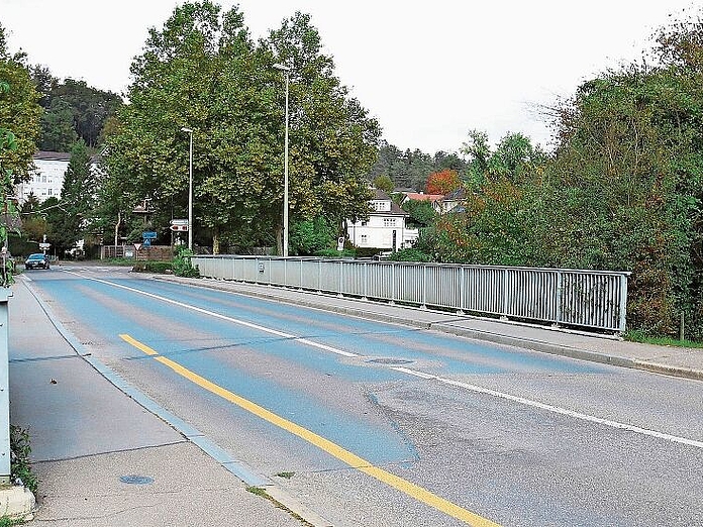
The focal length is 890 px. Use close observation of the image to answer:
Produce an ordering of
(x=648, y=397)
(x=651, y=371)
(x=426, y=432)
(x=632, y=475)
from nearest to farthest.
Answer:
(x=632, y=475), (x=426, y=432), (x=648, y=397), (x=651, y=371)

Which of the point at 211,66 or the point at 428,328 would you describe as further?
the point at 211,66

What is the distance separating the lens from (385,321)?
832 inches

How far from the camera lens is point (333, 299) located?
27761mm

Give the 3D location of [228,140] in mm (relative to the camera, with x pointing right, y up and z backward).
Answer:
(-6836, 6835, -49777)

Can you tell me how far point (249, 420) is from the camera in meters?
9.11

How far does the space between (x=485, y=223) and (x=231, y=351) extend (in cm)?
1290

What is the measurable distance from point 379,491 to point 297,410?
324cm

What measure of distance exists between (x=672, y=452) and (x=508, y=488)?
6.46 ft

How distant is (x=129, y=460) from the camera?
7150 mm

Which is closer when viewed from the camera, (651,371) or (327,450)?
(327,450)

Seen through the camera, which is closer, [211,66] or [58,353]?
[58,353]

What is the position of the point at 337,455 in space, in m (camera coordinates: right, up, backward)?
(-0.12, -1.64, -7.61)

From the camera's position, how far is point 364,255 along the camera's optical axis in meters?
77.6

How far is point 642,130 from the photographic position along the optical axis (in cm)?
1742

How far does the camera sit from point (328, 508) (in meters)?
6.03

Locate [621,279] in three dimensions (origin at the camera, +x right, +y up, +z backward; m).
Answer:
(4.85, -0.28, -16.11)

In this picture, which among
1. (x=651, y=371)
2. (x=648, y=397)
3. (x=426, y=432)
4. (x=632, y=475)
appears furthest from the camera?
(x=651, y=371)

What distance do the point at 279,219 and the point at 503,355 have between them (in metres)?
38.5

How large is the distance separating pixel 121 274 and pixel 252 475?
1960 inches

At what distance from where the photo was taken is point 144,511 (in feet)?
18.9

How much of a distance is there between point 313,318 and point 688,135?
9564mm

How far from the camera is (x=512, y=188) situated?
26393mm
